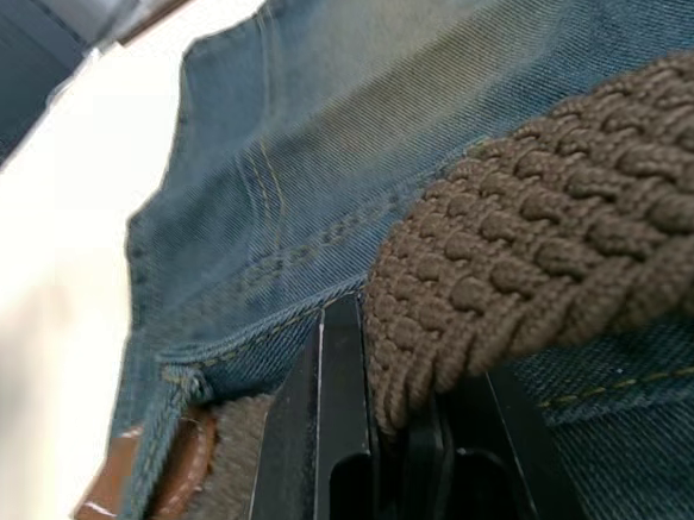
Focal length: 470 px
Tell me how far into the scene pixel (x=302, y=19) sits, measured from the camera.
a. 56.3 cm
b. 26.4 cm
b

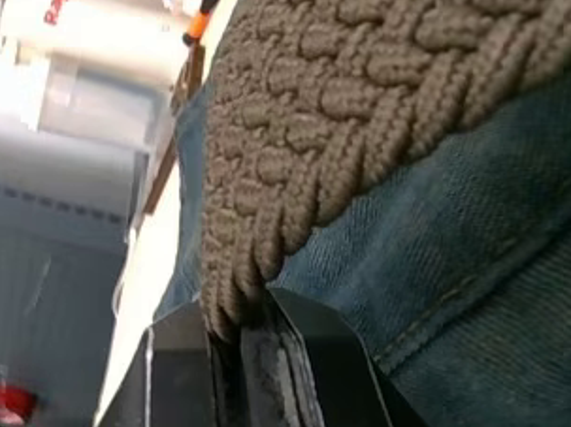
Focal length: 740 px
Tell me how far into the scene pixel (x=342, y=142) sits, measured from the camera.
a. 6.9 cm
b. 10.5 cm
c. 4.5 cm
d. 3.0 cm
a

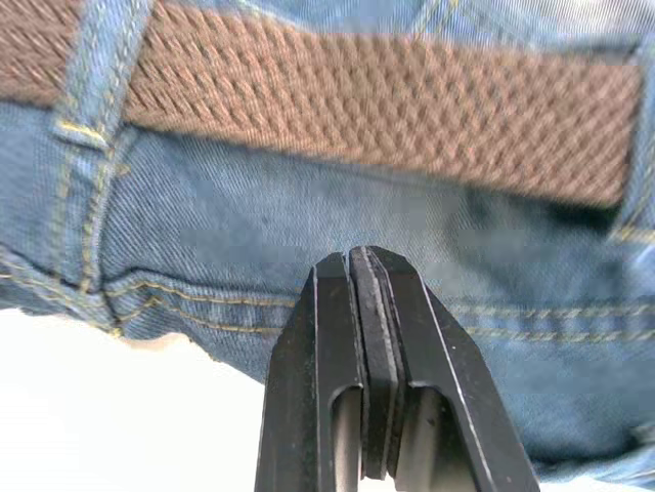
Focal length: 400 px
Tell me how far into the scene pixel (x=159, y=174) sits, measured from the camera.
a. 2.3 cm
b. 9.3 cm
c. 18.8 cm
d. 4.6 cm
b

